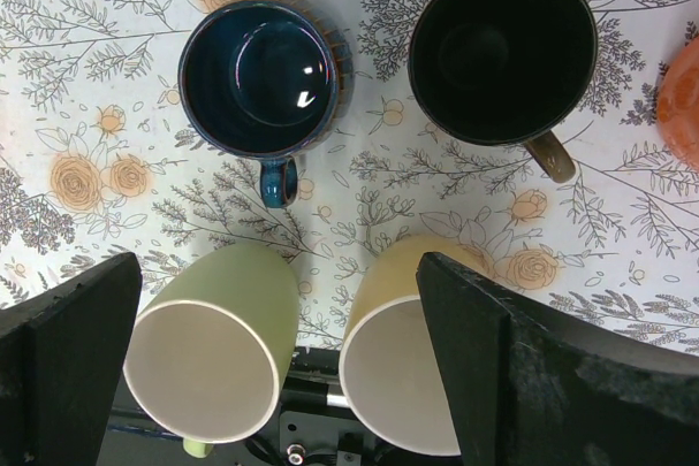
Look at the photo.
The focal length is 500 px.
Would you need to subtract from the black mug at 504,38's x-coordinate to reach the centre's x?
yes
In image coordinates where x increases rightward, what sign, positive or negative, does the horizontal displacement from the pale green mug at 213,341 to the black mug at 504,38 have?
positive
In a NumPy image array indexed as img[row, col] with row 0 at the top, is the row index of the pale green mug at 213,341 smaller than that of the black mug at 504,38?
no
